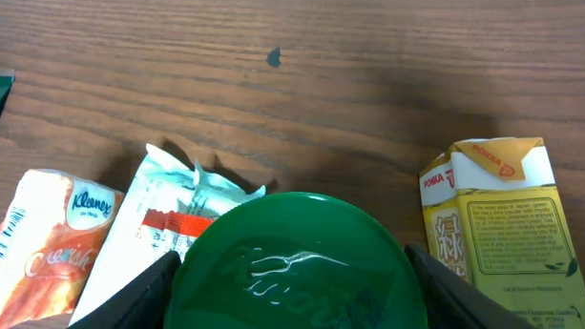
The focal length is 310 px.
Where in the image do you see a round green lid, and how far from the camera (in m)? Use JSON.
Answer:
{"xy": [295, 270], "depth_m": 0.076}

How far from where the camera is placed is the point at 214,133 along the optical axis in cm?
20.3

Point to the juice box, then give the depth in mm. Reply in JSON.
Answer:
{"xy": [501, 231], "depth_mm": 124}

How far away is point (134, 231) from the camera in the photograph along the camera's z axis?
0.165m

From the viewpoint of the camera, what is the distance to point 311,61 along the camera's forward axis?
0.699 feet

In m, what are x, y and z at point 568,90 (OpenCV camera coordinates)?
(0.171, -0.046, 0.193)

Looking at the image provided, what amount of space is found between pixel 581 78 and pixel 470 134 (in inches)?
3.18

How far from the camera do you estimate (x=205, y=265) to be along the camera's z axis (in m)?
0.076

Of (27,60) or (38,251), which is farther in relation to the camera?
(27,60)

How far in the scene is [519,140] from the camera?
0.132 meters

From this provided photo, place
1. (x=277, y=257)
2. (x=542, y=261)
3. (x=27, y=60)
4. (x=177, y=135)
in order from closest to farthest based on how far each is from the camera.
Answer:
(x=277, y=257)
(x=542, y=261)
(x=177, y=135)
(x=27, y=60)

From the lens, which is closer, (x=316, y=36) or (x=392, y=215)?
(x=392, y=215)

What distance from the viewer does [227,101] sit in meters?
0.209

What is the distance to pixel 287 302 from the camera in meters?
0.073

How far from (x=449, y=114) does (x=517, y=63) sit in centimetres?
6.0

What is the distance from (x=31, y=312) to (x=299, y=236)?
15.9 centimetres

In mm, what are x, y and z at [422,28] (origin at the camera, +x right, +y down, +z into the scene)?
(90, -94, 214)

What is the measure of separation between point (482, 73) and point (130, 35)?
0.251 metres

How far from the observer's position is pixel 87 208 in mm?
161
